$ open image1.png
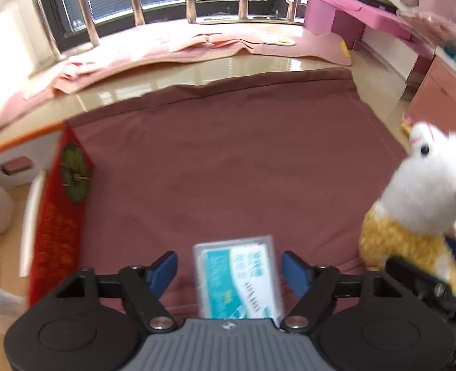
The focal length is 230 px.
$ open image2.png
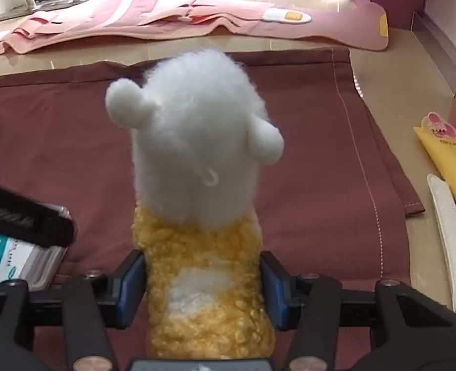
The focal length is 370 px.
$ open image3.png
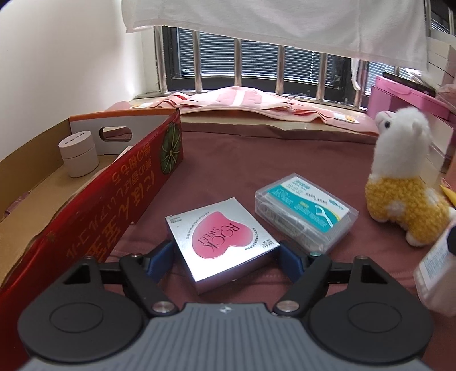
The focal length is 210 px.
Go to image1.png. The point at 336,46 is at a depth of 39.4 cm.
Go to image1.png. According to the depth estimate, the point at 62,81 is 34.4 cm from the camera.
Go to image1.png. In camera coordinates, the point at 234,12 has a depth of 54.1 cm.
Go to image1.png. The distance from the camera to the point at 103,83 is 34.1 cm.
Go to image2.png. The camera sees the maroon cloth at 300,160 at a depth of 28.1 cm.
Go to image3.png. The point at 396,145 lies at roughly 14.3 cm from the camera.
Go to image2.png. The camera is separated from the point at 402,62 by 40.6 cm.
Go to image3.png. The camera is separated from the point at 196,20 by 44.9 cm.
